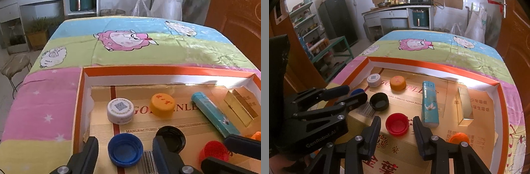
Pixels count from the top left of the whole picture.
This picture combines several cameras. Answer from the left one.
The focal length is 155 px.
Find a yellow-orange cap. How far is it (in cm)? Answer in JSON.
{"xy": [163, 105], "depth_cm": 17.2}
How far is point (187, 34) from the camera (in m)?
0.373
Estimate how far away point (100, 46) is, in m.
0.287
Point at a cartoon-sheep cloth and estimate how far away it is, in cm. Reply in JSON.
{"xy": [128, 42], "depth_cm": 30.2}
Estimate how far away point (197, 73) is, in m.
0.206
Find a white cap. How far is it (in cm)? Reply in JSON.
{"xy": [120, 110], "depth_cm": 16.1}
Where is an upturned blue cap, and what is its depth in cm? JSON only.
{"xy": [125, 152], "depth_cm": 13.3}
